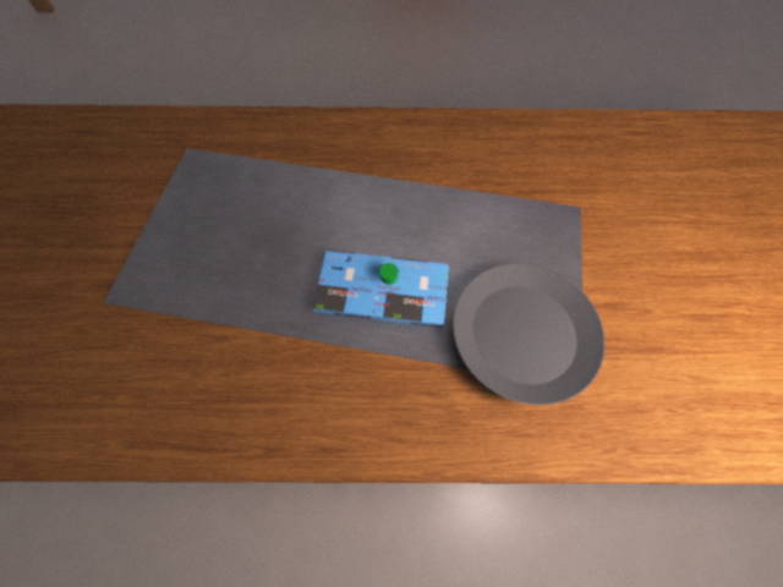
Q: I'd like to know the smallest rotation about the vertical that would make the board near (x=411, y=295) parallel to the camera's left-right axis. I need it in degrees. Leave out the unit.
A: 7
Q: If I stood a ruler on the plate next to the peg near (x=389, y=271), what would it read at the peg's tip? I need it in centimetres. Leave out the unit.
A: 1.5
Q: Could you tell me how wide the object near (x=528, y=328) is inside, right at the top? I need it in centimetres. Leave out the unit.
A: 18.7
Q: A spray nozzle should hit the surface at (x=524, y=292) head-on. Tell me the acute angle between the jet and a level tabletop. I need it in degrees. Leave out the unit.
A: 88
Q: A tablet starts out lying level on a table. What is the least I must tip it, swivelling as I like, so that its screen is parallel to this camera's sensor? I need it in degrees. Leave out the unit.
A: 25
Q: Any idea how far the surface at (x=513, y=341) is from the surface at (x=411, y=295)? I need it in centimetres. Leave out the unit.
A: 14.4
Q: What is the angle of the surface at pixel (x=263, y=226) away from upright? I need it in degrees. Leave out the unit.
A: 90
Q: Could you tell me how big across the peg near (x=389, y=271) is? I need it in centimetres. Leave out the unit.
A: 2.5
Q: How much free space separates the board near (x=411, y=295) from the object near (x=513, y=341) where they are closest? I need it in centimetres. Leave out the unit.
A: 1.5
